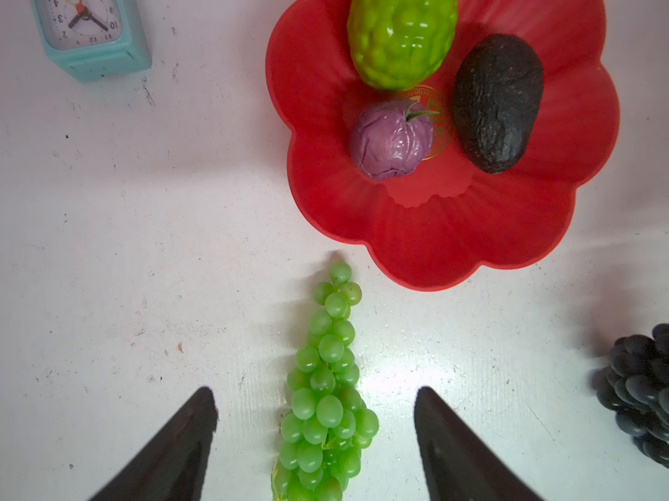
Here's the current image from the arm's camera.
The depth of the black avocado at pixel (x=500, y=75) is 19.5 cm.
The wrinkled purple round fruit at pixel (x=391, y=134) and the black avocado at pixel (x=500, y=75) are 8.7 cm apart.
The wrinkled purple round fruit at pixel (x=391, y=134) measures 5.8 cm across.
